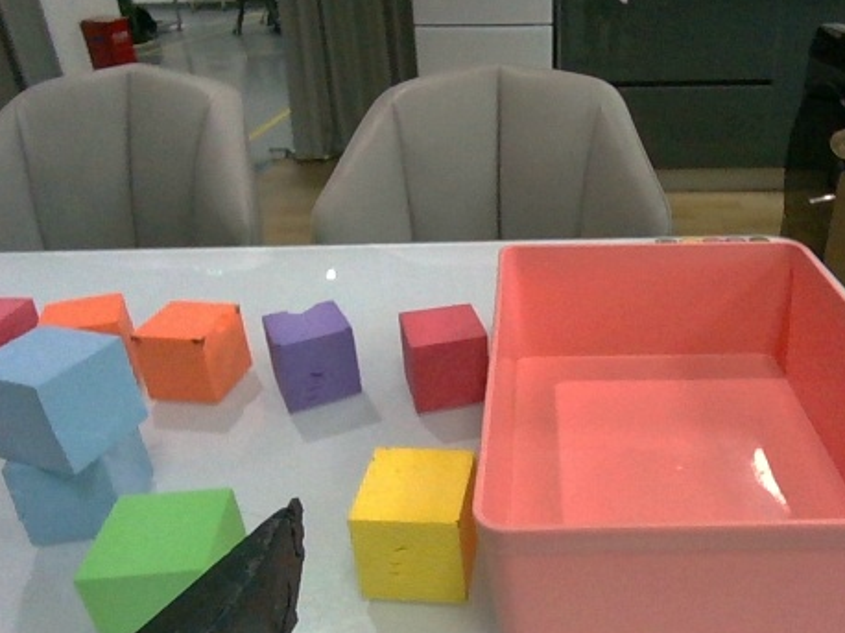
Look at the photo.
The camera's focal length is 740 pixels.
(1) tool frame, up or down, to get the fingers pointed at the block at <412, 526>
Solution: down
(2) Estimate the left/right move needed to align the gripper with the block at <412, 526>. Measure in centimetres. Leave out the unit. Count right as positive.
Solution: -6.3
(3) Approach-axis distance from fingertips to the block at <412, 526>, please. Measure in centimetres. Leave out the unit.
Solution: 20.8
